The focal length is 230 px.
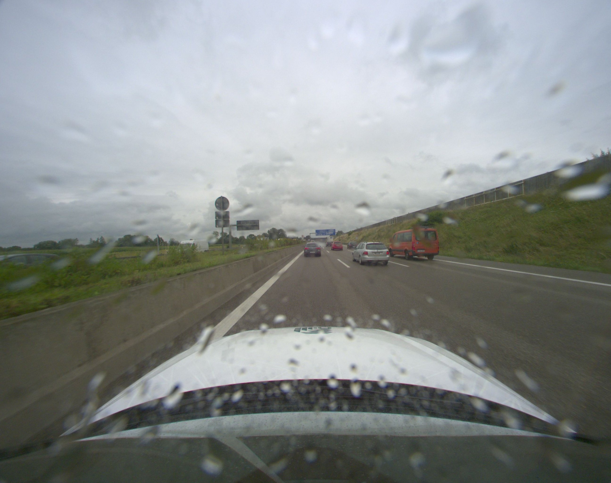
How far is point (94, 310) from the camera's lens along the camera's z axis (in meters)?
2.52

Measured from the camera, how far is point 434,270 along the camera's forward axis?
11.2m

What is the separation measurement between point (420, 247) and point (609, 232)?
1083 cm

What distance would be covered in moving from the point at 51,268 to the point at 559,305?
34.2ft

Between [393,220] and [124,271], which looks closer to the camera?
[124,271]

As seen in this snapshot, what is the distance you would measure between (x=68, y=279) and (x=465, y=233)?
33.6 meters

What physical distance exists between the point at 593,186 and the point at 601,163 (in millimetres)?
3217

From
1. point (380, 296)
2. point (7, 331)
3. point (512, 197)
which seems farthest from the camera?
point (512, 197)

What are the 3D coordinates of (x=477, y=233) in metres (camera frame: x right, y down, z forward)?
(18.82, -0.72, 25.69)

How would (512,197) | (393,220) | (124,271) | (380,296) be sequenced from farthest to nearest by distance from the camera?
1. (393,220)
2. (512,197)
3. (380,296)
4. (124,271)

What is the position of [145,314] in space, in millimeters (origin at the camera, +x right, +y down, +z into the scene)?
(-2312, 1029, 3221)

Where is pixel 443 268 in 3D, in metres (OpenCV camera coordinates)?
(7.18, 1.47, 12.26)

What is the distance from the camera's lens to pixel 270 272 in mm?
11095

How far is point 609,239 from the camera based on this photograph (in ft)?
45.4

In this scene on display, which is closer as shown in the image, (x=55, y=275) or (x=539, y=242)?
(x=55, y=275)

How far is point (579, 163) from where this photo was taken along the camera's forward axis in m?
21.7

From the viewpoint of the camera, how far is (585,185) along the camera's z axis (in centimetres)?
1943

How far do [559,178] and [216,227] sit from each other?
33.0 meters

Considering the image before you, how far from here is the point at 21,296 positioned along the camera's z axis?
2.94 m

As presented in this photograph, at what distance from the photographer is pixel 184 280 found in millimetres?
4252

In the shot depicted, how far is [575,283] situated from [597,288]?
0.94 meters

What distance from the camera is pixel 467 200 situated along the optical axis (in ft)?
123

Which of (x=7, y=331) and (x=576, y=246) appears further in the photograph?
(x=576, y=246)
